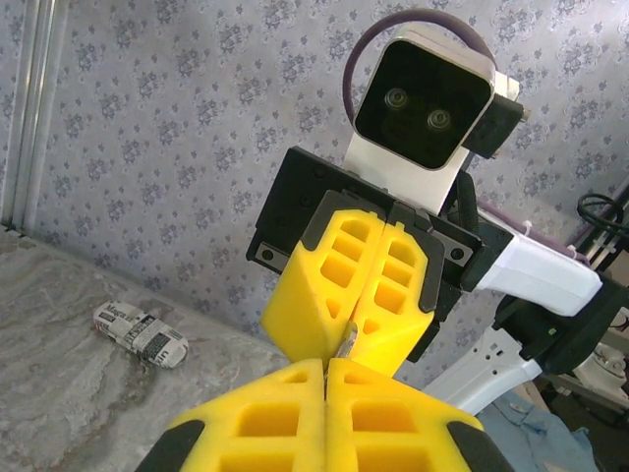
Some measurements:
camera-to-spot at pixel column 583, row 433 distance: 91.4 cm
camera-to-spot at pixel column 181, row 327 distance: 70.4 cm
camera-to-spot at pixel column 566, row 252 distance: 39.7 cm
